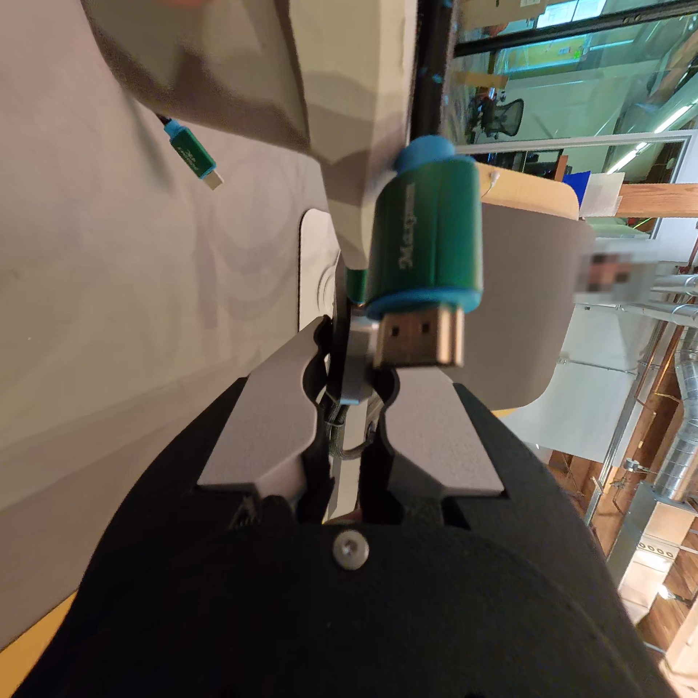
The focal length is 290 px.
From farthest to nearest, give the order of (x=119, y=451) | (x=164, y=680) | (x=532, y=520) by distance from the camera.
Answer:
(x=119, y=451)
(x=532, y=520)
(x=164, y=680)

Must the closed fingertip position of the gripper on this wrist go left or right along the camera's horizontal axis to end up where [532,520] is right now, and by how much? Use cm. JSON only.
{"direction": "right", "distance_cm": 3.6}

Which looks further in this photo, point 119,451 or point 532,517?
point 119,451

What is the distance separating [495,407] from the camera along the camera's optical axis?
46.4 cm

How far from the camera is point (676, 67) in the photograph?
138.43 inches

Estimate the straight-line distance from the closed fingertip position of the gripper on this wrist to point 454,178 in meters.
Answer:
0.105

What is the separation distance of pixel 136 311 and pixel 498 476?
24.1cm

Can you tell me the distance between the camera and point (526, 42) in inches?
50.76

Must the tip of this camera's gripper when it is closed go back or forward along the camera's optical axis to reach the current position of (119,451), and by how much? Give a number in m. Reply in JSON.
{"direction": "forward", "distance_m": 0.064}

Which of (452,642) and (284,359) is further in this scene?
(284,359)

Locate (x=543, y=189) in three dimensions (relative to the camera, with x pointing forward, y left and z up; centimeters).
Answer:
(37.1, -24.6, 20.1)

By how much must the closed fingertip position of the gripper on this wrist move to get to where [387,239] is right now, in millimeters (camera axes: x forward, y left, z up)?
(-100, -7, 5)

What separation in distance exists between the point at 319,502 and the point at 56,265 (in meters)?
0.248

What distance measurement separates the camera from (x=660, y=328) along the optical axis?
3.455 meters

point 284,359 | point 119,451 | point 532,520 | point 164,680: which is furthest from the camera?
point 119,451

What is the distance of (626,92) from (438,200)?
255.86 inches

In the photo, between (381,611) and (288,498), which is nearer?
(381,611)

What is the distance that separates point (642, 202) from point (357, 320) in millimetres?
2976

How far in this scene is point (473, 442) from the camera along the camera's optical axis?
0.074 m

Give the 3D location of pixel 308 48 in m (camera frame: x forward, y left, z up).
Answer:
(0.043, 0.006, 0.044)

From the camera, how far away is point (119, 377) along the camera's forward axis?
0.207 metres

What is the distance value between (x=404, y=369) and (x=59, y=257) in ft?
0.670

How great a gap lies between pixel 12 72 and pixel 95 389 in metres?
0.168

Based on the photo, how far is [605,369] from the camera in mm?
3904

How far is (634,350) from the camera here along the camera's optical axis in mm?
3732

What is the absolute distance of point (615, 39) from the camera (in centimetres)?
384.8

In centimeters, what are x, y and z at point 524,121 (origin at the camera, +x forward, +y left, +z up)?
(474.3, -283.5, 368.9)
